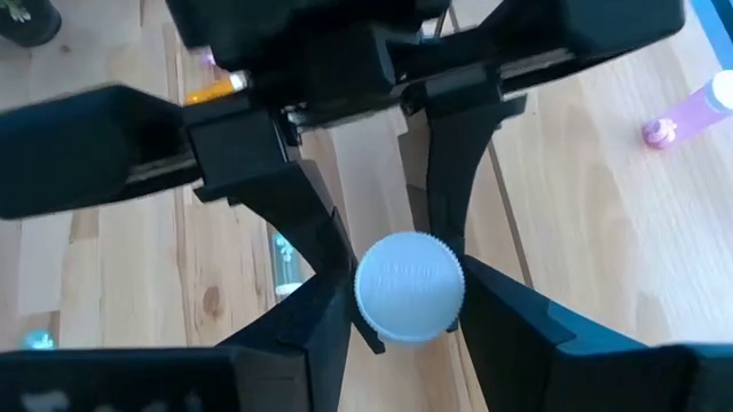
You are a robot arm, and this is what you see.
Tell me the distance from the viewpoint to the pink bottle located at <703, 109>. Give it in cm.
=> Around 22.7 centimeters.
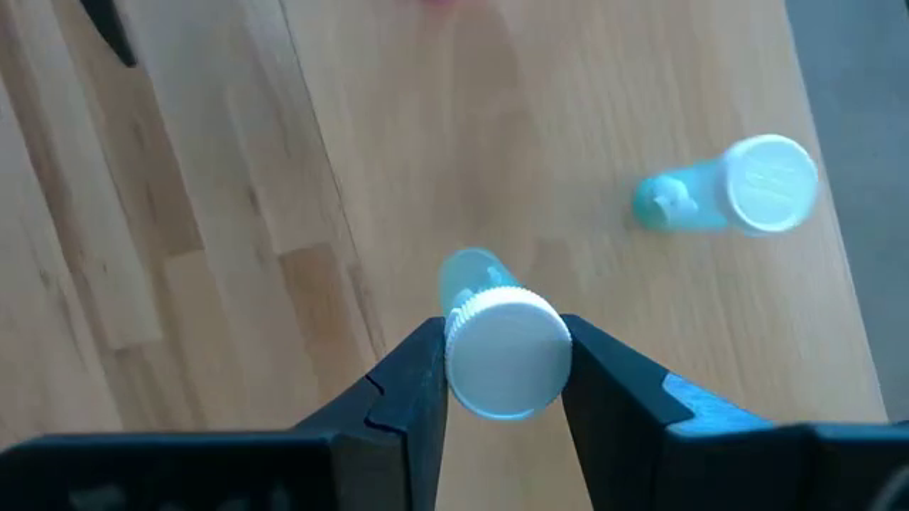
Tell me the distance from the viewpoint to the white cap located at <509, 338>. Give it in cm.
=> Around 9.0 centimeters.
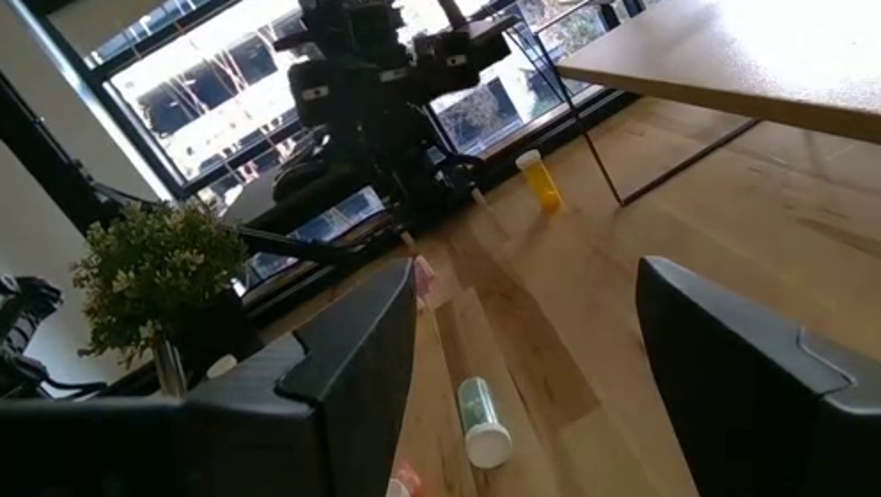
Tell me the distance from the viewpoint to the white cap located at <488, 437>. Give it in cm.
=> Around 33.3 centimeters.
